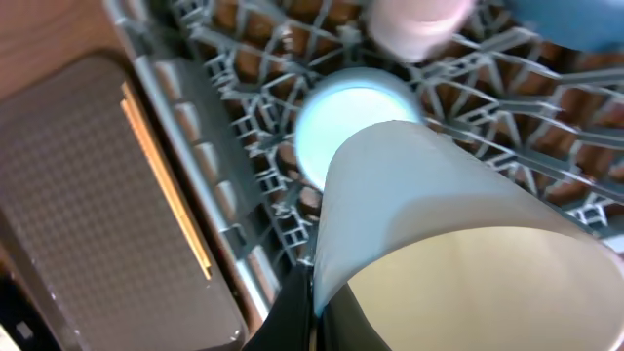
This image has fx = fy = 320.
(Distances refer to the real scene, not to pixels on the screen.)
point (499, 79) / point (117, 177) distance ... 17 inches.
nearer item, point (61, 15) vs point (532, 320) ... Point (532, 320).
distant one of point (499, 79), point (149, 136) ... Point (149, 136).
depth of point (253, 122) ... 13 inches.
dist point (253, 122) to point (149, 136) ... 5 inches.
